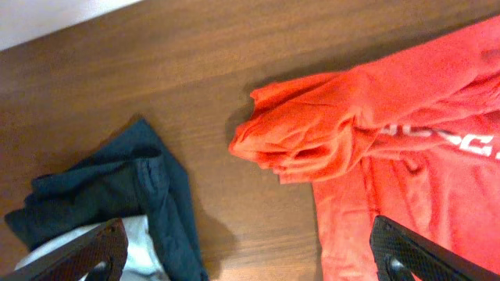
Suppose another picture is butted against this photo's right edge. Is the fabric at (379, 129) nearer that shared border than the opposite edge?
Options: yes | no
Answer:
yes
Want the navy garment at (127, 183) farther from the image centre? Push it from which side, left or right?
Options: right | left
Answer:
right
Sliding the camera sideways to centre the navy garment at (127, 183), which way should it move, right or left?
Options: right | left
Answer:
left
